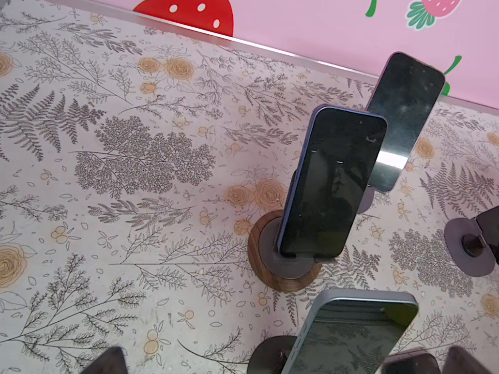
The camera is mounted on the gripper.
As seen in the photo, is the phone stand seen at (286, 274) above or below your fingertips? The phone stand seen at (286, 274) appears above the fingertips in the photo.
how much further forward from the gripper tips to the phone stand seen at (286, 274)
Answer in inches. 8.9 inches from the fingertips.
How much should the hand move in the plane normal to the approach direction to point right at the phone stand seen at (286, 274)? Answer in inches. Move the gripper 0.1 inches right and 6.7 inches down.
